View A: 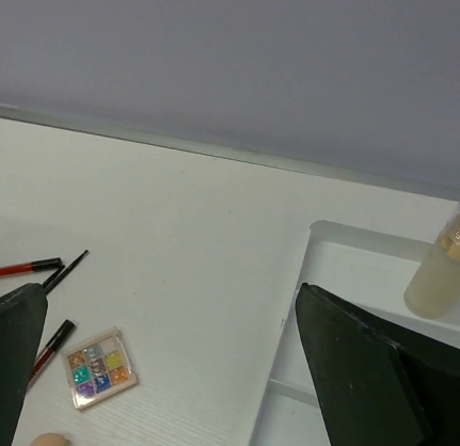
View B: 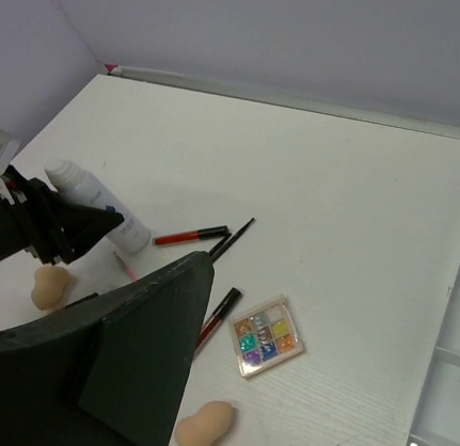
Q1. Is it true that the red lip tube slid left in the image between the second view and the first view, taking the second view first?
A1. yes

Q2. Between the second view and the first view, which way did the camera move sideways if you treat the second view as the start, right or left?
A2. right

